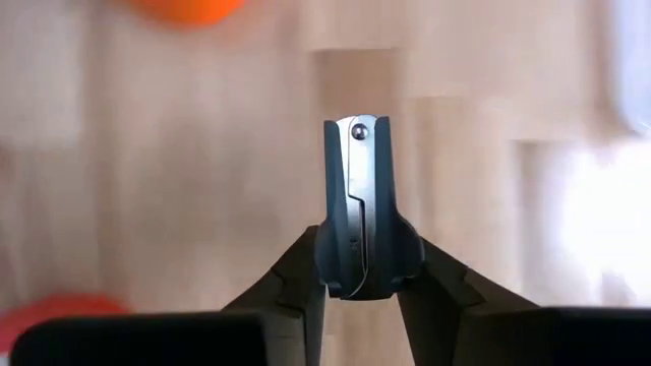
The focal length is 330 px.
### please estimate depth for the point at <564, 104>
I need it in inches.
6.5 inches

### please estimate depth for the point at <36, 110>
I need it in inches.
4.9 inches

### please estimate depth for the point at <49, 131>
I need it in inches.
4.9 inches

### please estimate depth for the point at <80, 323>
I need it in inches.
1.4 inches

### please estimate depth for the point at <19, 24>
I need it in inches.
4.8 inches

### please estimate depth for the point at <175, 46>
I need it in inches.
5.2 inches

